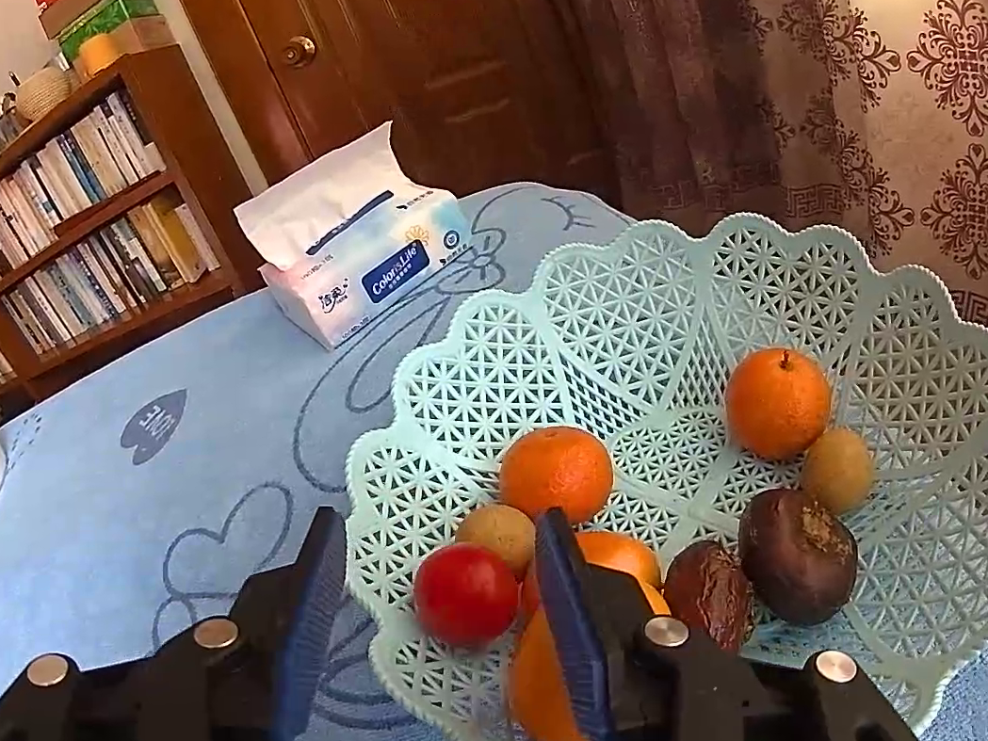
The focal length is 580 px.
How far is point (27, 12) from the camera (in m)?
0.917
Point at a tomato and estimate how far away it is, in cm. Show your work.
Location: (465, 587)
Edges: (414, 585), (516, 605)
Span in pixels = √((516 - 414)² + (605 - 585)²) = 104 px
True span ≈ 2.8 cm
Distance from the camera = focal length · true span / span in pixels = 580 · 2.8 / 104 = 15.6 cm
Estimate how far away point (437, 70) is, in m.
1.132
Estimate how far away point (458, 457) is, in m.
0.217
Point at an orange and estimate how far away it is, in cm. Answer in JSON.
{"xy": [779, 388], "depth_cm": 17.1}
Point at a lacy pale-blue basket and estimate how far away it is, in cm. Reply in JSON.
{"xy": [622, 342], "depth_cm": 23.8}
